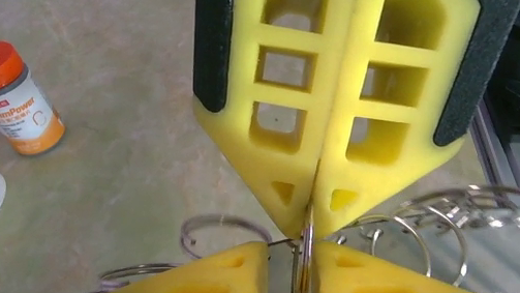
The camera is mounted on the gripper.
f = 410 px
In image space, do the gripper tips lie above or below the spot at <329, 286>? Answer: The gripper tips appear above the spot at <329, 286> in the image.
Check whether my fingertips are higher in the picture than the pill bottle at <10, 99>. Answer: No.
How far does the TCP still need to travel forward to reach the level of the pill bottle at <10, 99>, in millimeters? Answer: 247 mm in the pointing direction.
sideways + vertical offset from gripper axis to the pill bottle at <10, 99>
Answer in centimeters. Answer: It's 25.2 cm to the left and 9.7 cm down.
